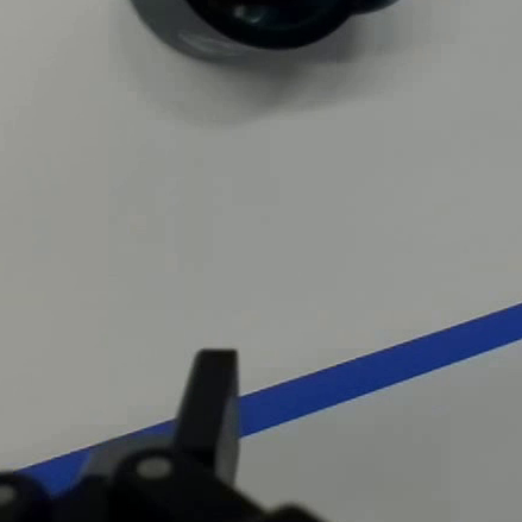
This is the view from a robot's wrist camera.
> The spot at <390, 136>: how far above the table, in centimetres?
0.0 cm.
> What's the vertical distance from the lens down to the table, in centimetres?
44.8 cm.
